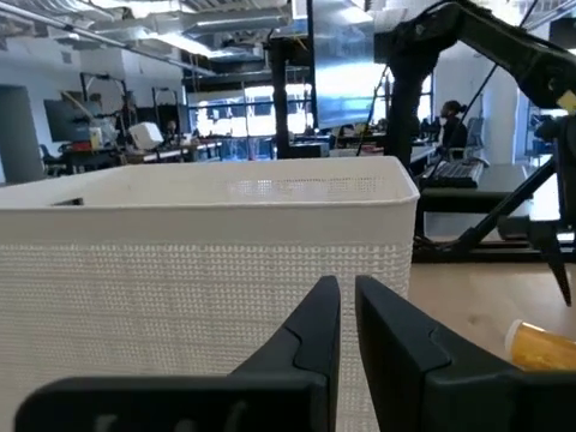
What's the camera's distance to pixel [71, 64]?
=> 4.5m
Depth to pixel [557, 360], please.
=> 0.4m
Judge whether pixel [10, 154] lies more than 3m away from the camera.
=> yes
